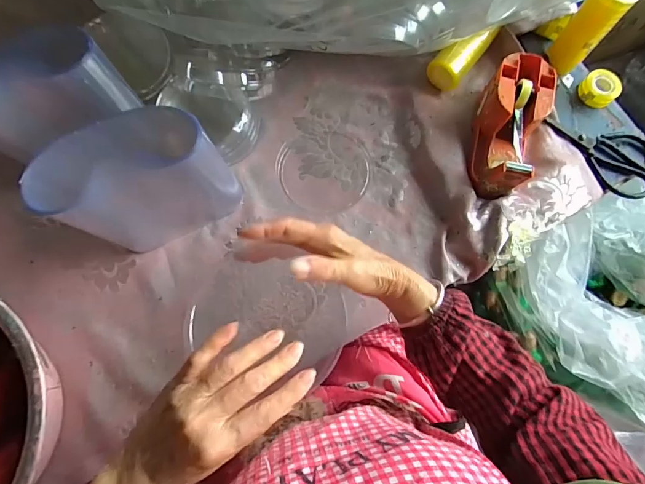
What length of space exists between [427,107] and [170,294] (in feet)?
1.365

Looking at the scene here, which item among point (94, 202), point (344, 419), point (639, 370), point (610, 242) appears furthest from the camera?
point (610, 242)

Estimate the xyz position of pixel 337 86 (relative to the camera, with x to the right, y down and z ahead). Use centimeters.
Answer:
(2.5, -23.4, 52.8)

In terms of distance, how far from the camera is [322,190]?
48.7 cm

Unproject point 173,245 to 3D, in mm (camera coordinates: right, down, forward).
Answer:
(-184, 2, 480)

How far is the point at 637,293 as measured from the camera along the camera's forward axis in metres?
0.622

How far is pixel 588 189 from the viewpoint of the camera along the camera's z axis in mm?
450

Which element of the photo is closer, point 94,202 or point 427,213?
point 94,202

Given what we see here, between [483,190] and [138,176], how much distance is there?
0.395 metres

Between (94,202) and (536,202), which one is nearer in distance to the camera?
(94,202)

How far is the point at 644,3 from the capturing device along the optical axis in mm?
1087

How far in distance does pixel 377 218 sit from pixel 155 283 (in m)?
0.286

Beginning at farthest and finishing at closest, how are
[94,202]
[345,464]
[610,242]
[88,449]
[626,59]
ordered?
1. [626,59]
2. [610,242]
3. [88,449]
4. [94,202]
5. [345,464]

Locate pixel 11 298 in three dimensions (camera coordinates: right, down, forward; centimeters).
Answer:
(-36.1, 6.3, 47.1)

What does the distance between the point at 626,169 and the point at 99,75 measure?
0.665 m

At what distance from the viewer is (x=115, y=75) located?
0.413 m

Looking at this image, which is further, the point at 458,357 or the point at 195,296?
the point at 195,296

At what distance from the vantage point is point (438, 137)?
47.0cm

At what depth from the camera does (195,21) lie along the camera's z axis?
0.413m

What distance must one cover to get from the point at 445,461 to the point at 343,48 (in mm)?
420

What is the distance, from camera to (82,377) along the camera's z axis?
0.446 meters

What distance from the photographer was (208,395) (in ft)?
0.872

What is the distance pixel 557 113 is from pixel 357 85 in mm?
305
